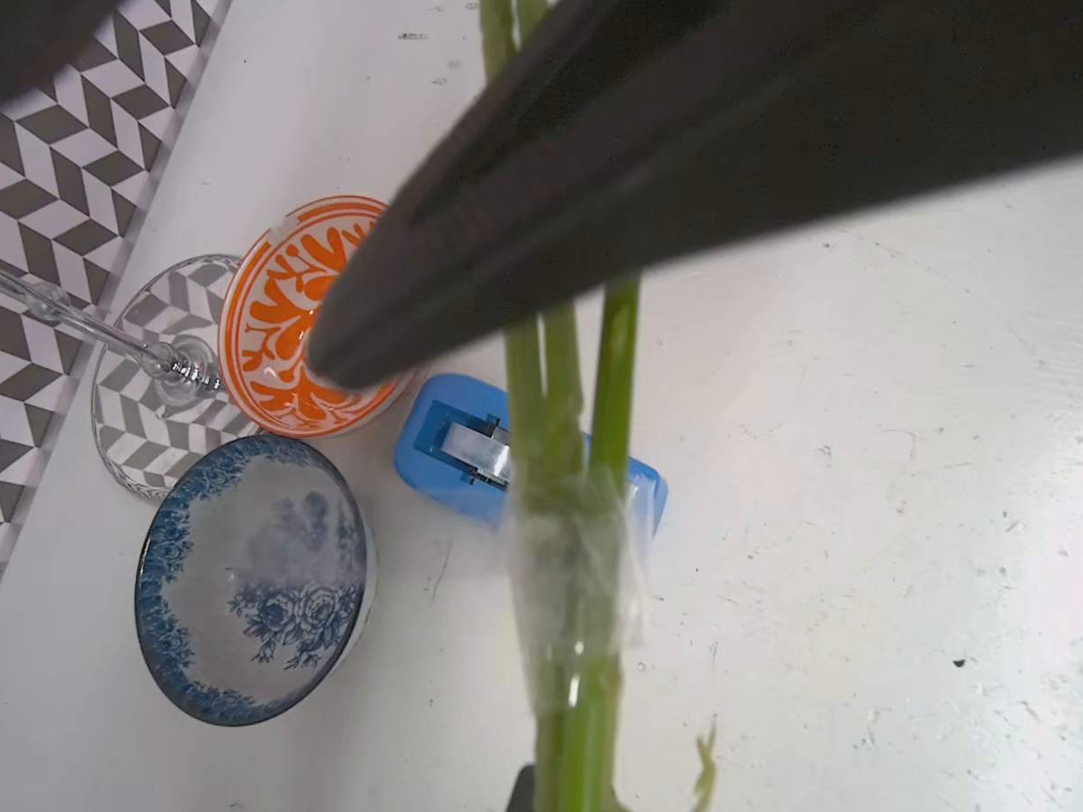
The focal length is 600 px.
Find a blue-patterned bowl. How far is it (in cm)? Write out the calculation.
Location: (259, 549)
Opposite edges: (166, 497), (334, 666)
Apparent span = √((334 − 166)² + (666 − 497)²) = 238 px
Actual span ≈ 11.5 cm
Depth = focal length × actual span / apparent span = 600 × 11.5 / 238 = 29.0 cm
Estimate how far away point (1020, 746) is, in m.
0.228
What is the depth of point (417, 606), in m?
0.300
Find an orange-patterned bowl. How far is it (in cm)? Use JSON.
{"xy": [294, 262], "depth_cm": 31.0}
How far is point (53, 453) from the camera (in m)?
0.393
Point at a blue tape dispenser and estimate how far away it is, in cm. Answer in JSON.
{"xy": [455, 441], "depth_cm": 26.0}
